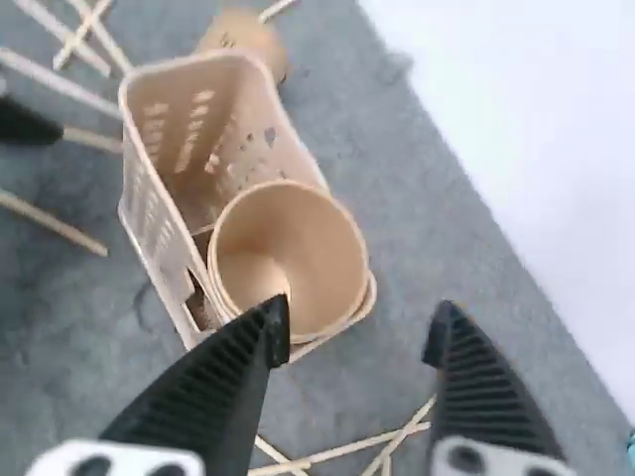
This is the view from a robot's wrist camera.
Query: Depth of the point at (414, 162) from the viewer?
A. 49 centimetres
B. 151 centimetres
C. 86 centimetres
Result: A
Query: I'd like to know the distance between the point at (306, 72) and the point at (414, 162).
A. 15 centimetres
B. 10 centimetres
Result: A
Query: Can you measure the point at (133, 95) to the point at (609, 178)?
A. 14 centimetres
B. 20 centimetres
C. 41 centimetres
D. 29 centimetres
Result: C
